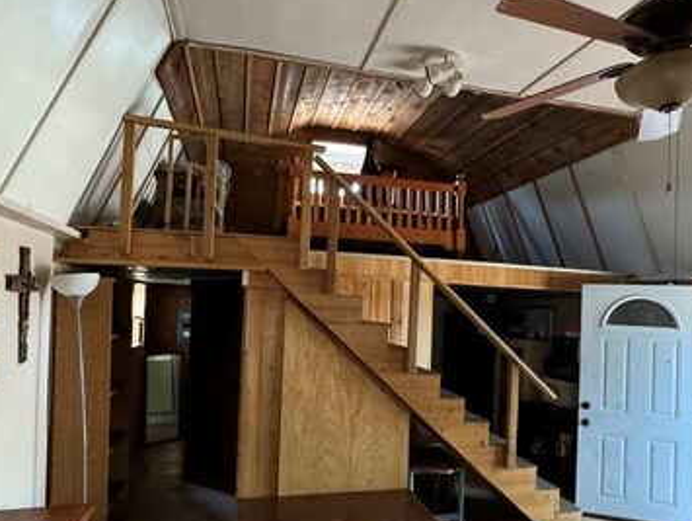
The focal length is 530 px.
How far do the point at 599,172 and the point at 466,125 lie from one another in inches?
53.8

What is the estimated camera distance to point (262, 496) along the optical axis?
374 cm

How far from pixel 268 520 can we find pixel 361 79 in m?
3.61

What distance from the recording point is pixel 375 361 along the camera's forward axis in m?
3.83

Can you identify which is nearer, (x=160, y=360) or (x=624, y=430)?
(x=624, y=430)

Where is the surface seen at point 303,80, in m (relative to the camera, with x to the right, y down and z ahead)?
(-0.37, -1.56, 4.82)

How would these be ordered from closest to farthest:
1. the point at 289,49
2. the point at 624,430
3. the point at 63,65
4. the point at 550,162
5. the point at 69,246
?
the point at 63,65, the point at 289,49, the point at 69,246, the point at 624,430, the point at 550,162

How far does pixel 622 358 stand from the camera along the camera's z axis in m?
4.56

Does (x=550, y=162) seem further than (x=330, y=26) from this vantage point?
Yes

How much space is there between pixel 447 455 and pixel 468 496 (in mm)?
777

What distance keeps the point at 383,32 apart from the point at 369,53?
0.77 feet

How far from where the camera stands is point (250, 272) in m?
3.90

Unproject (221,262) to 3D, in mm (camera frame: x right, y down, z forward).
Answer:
(-859, 31, 3710)

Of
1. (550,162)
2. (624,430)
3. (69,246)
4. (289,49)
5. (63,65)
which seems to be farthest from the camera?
(550,162)

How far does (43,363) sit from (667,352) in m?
4.78

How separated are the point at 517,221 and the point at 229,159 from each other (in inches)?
145

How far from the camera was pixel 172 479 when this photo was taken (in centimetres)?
522

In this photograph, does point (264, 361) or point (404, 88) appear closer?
point (264, 361)

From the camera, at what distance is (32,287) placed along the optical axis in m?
3.02

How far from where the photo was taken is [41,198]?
297cm

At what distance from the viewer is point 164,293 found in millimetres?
7191

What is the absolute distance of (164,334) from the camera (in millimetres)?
7171

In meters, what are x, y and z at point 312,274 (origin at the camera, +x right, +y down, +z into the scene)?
(-0.24, 0.12, 3.91)
